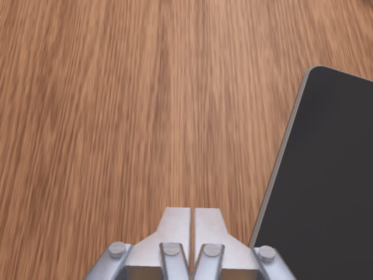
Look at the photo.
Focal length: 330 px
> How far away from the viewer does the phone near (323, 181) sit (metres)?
0.168 m
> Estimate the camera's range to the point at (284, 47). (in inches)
8.3 in
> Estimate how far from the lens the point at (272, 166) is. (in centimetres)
18.0 cm
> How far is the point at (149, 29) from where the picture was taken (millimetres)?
218 mm
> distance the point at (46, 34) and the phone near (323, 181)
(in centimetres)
19.3 cm
